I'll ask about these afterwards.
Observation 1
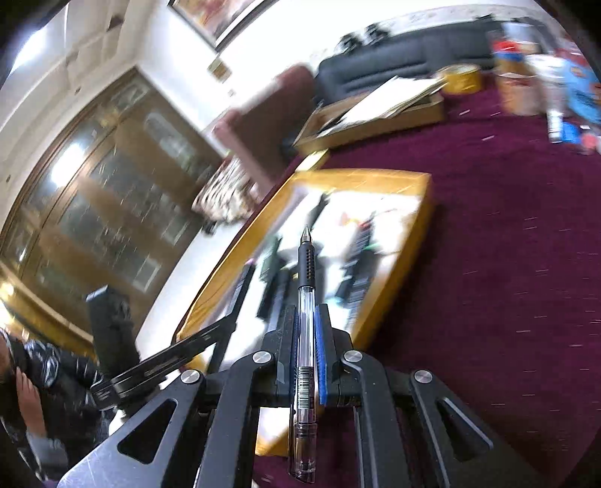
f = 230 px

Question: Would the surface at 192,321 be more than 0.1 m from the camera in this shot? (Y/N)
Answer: Y

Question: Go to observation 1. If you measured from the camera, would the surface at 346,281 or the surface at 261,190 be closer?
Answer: The surface at 346,281

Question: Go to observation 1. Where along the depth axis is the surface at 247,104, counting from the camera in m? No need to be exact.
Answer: 1.15 m

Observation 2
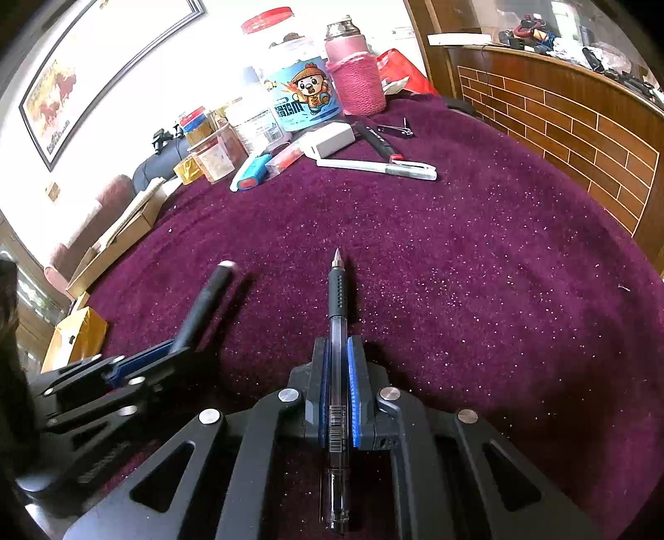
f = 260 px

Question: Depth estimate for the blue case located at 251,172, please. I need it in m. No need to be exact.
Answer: 0.30 m

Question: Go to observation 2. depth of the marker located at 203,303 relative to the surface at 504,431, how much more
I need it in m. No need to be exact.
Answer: 0.08 m

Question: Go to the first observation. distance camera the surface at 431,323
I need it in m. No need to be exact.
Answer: 0.16 m

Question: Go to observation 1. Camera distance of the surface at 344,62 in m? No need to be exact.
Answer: 1.11 m

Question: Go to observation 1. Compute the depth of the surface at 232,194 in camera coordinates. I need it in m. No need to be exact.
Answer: 1.77 m

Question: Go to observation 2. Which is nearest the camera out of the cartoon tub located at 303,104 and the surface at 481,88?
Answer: The cartoon tub located at 303,104

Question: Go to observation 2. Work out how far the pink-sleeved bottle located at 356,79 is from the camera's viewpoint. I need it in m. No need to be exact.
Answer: 0.29 m

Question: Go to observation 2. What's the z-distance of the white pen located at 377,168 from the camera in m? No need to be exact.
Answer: 0.22 m

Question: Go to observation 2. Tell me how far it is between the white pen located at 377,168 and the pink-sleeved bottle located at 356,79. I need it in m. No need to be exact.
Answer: 0.20 m

